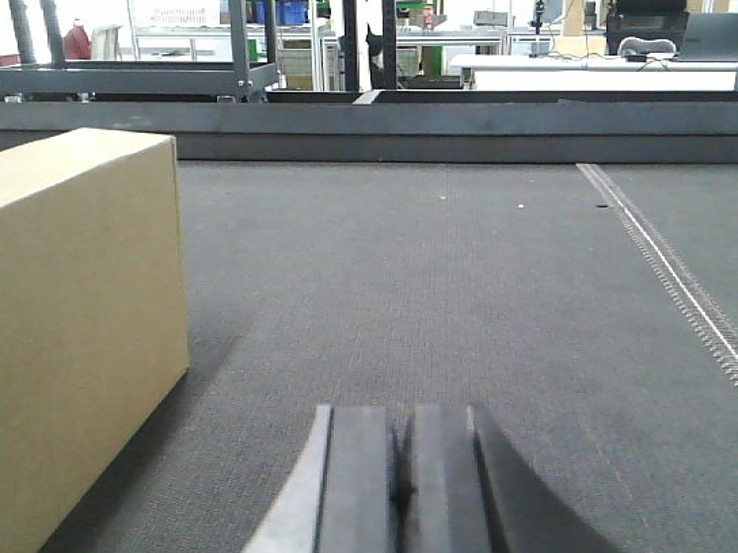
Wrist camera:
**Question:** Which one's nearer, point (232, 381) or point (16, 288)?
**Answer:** point (16, 288)

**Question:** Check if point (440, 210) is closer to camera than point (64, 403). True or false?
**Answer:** false

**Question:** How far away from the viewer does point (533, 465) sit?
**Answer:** 34.8 cm

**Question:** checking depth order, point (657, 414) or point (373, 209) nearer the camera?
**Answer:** point (657, 414)

